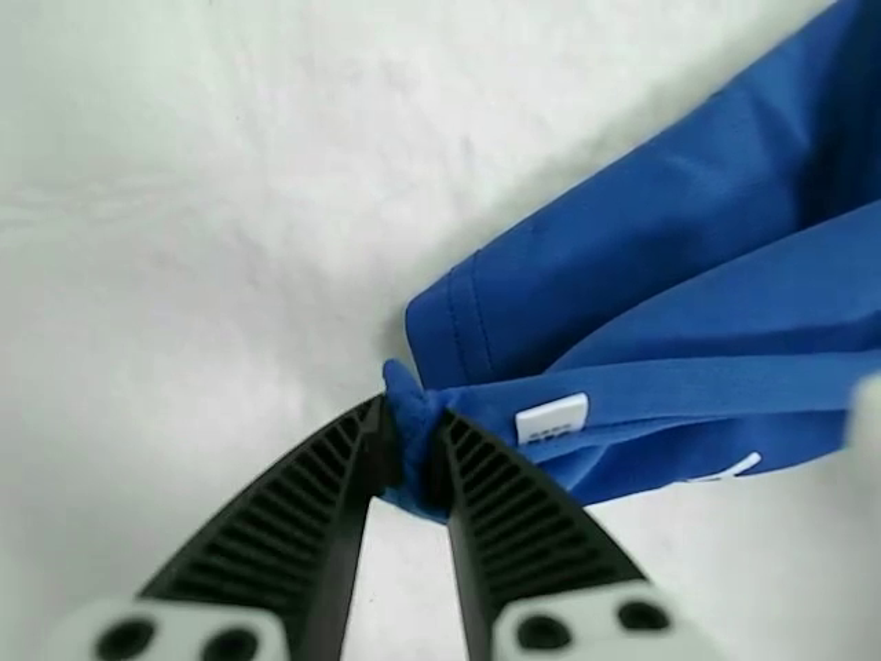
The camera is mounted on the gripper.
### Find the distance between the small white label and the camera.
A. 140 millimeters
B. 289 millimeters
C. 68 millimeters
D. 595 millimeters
A

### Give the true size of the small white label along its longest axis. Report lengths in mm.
17 millimeters

